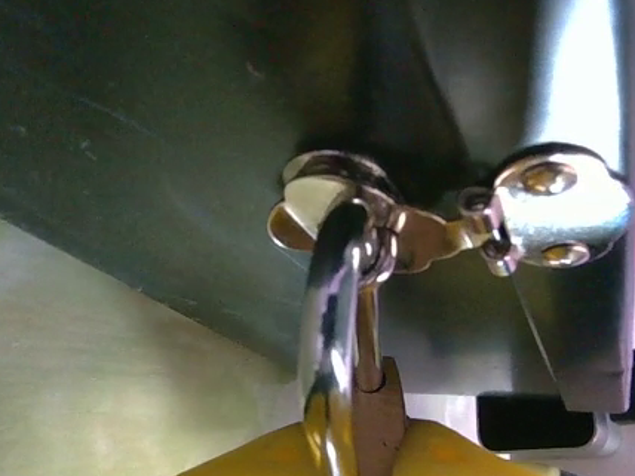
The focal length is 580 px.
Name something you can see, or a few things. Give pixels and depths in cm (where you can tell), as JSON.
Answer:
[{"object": "starry-night tin", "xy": [100, 63]}, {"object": "padlock", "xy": [331, 329], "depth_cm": 6.2}, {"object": "small silver ring", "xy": [386, 245]}]

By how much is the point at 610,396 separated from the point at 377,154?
10.5 cm

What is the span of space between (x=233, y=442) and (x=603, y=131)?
12.2 centimetres

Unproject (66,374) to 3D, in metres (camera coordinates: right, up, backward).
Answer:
(-0.044, -0.024, -0.105)

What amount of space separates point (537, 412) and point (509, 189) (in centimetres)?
15.0

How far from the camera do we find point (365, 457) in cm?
8.3

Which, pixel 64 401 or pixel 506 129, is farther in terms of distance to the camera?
pixel 64 401

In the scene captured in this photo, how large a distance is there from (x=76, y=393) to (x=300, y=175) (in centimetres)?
6.8

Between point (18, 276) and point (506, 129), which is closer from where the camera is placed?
point (506, 129)

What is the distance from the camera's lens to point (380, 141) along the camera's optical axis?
2.40 inches

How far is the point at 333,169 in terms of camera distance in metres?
0.064

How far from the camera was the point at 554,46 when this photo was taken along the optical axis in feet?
0.158

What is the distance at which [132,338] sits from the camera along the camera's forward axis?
11.9cm

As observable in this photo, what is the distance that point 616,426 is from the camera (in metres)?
0.182

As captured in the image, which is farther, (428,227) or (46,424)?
(46,424)

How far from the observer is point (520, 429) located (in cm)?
19.0

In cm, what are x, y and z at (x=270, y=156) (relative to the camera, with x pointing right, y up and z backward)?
(-0.5, 0.9, -6.7)

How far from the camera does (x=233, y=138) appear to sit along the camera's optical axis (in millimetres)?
66
